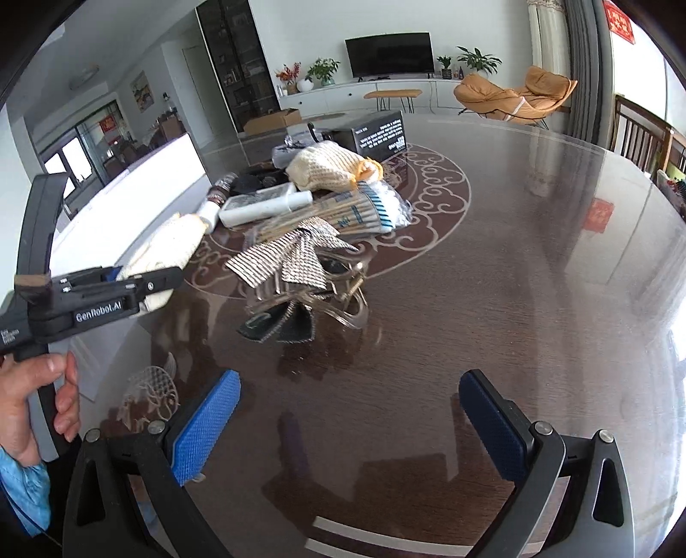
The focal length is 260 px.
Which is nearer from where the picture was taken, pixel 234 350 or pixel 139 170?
pixel 234 350

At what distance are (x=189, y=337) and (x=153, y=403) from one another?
60 millimetres

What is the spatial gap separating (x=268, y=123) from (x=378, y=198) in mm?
2962

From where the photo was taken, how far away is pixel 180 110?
290.3cm

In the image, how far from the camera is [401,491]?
0.305 ft

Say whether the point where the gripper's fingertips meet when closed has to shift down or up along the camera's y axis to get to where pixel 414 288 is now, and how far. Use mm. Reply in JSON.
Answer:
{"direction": "up", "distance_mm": 41}

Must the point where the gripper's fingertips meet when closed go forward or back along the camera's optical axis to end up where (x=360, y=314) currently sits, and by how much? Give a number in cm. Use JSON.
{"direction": "forward", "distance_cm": 2.0}

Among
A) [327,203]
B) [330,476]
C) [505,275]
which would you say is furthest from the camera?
[327,203]

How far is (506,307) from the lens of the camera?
142mm

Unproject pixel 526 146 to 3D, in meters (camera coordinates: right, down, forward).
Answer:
(0.285, -0.237, 0.299)

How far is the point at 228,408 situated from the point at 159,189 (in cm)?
45.5

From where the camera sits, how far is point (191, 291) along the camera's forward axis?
8.15 inches

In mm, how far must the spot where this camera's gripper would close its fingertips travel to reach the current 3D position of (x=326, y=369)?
17

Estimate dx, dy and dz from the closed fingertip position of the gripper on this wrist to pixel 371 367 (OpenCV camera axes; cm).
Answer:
(1.2, 0.2, 0.8)

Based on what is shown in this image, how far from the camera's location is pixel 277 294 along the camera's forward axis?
5.13 inches

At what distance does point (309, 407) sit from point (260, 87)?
12.117 feet

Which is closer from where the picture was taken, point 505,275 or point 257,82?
point 505,275

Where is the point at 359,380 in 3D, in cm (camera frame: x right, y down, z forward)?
(0.6, 4.5, 13.3)

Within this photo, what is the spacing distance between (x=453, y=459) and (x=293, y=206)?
24.1 cm

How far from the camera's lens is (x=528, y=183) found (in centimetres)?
22.6

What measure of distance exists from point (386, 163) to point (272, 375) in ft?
0.885

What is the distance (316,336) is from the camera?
15.5 centimetres

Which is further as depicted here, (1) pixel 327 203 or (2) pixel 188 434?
(1) pixel 327 203

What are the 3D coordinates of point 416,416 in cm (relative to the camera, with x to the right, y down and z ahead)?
(3.3, 5.9, 11.5)

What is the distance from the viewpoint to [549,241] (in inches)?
6.62

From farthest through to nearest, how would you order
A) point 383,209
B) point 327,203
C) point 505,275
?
point 327,203 > point 383,209 > point 505,275

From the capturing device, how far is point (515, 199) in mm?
209
